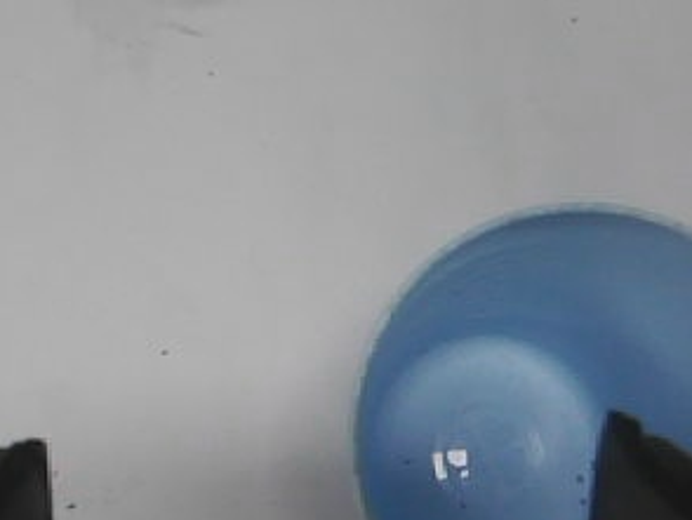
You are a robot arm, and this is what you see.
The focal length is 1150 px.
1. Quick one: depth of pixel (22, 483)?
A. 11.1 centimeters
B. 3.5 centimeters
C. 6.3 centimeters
A.
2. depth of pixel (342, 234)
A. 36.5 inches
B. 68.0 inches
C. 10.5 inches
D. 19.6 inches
C.
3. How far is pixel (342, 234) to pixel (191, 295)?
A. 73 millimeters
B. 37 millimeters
B.
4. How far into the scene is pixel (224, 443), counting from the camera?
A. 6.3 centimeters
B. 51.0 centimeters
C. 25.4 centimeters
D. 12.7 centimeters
C.
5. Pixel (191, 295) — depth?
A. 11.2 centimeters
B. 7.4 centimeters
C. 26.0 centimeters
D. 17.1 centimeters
C.
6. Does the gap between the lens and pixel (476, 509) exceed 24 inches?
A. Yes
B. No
B.
